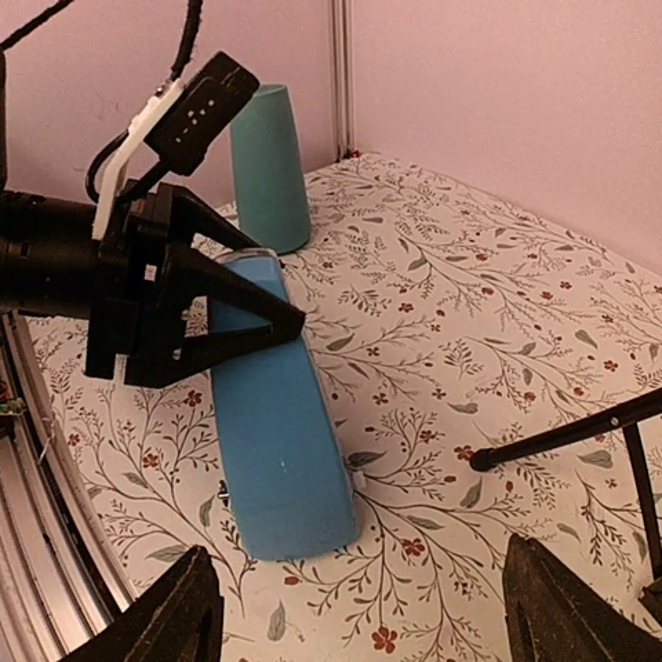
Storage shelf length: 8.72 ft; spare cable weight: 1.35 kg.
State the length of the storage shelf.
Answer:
The storage shelf is 8.72 ft long.
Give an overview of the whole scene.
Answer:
A black robotic gripper reaches in from the left and holds a blue tapered object over a surface covered in a floral pattern. A teal object stands behind it near pale pinkish walls, and a thin black rod extends in from the right. Dark gripper fingers show at the bottom edge.
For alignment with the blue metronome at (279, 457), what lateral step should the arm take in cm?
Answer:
4.1 to the left
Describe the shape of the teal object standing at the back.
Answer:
It is a tall, rounded form that narrows toward the top, like a tapered cylinder.
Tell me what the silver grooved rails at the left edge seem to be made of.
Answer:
They seem to be made of metal, probably aluminium.
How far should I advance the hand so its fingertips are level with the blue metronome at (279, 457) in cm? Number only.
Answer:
12.6
